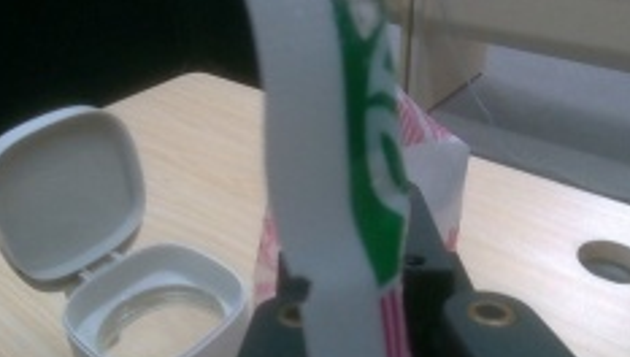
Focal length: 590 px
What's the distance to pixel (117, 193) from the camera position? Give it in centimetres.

29.7 centimetres

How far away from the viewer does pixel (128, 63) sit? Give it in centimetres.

101.3 centimetres

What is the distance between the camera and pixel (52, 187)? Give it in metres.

0.264 metres

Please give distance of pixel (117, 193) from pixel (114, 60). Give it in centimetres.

75.4 centimetres

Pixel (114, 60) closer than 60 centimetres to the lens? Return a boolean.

False

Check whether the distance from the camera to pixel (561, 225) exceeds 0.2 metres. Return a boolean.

True

